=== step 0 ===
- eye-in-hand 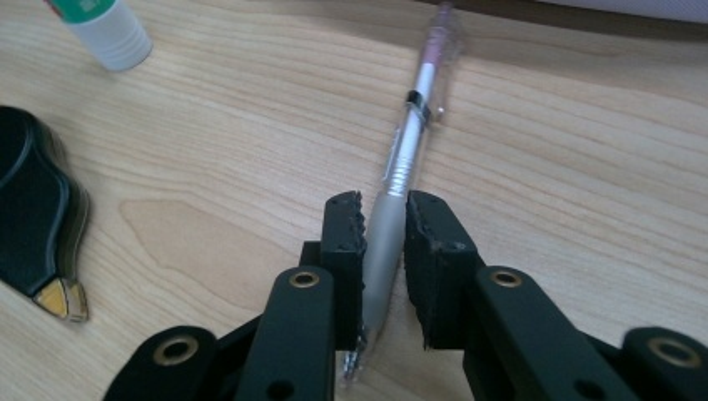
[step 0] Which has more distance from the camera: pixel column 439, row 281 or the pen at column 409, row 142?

The pen at column 409, row 142

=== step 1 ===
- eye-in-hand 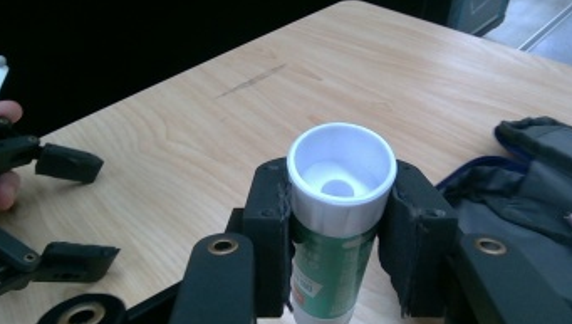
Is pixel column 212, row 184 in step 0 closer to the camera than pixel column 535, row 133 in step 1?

Yes

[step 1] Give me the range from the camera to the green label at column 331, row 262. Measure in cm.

8.4 centimeters

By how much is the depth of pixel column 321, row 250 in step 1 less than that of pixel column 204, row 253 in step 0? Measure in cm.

3.8 centimeters

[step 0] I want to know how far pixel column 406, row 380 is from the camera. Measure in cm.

9.6 centimeters

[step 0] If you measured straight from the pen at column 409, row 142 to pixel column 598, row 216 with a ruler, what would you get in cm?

6.2 centimeters

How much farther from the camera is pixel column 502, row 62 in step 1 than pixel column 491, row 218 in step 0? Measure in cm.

26.4 centimeters

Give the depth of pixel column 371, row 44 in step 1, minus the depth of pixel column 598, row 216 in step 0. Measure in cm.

31.6 centimeters

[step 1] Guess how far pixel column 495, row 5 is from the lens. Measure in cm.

156.6 centimeters

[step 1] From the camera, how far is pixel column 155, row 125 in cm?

34.2 centimeters

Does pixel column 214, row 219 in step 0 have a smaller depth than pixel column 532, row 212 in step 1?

Yes

